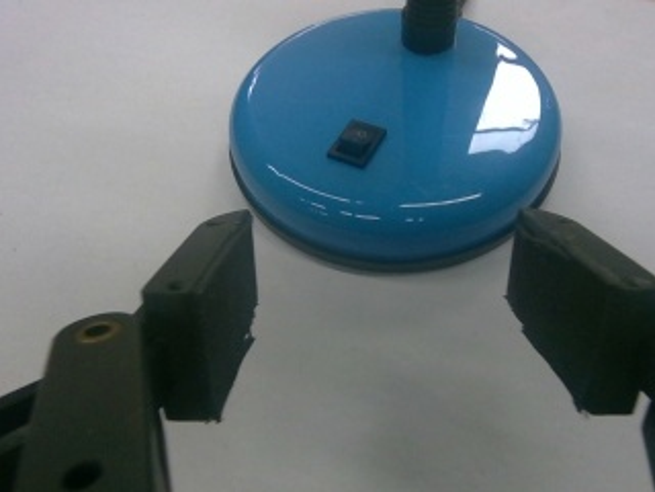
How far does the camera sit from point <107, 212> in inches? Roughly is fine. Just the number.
8
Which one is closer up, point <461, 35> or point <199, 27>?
point <461, 35>
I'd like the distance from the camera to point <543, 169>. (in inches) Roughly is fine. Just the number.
6
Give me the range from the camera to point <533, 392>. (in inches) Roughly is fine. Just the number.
5
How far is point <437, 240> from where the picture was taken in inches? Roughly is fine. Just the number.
6
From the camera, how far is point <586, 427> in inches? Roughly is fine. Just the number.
5
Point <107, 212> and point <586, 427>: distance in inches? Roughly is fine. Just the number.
8
